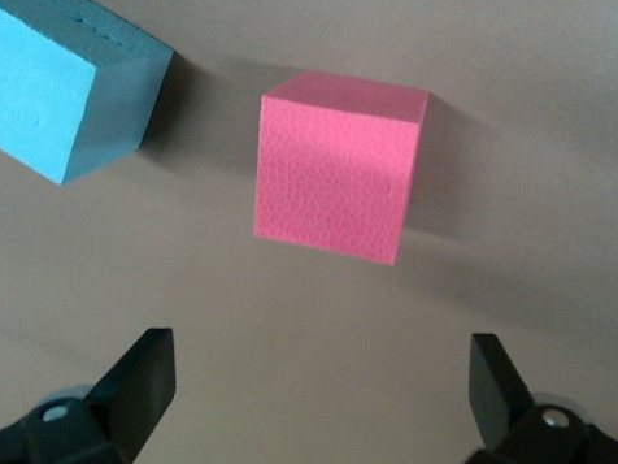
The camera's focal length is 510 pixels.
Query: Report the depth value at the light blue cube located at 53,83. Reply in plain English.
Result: From the viewpoint of this photo, the light blue cube located at 53,83 is 20.5 cm away.
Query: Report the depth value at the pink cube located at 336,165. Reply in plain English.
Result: From the viewpoint of this photo, the pink cube located at 336,165 is 19.4 cm away.
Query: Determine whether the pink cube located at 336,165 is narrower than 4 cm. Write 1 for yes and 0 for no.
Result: 0
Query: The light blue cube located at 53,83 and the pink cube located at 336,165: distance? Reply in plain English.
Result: In the real scene, the light blue cube located at 53,83 and the pink cube located at 336,165 are separated by 12.2 cm, point to point.
